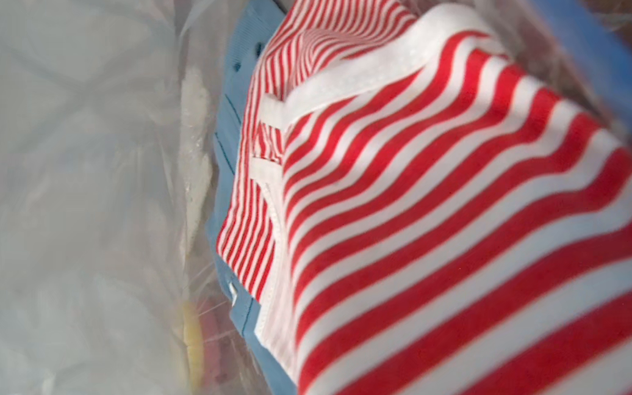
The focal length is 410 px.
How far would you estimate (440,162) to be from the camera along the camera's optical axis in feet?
0.395

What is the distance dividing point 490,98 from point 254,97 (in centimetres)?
16.9

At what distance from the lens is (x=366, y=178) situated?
0.427 feet

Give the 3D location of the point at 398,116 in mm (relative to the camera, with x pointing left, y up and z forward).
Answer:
(-28, 25, 137)

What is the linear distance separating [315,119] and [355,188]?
0.041 meters

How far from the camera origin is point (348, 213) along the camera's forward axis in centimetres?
12.3

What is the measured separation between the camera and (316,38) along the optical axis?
0.199 m

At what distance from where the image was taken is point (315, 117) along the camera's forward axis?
0.159 m

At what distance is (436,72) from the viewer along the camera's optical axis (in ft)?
0.449

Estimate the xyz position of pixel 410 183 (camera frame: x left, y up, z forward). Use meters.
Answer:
(-0.029, 0.004, 0.121)

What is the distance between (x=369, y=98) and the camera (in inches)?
5.82

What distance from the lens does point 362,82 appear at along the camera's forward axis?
0.498 ft

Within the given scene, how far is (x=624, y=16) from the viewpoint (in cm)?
11.7

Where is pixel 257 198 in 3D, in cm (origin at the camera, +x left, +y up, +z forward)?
(3.5, -0.1, 25.4)
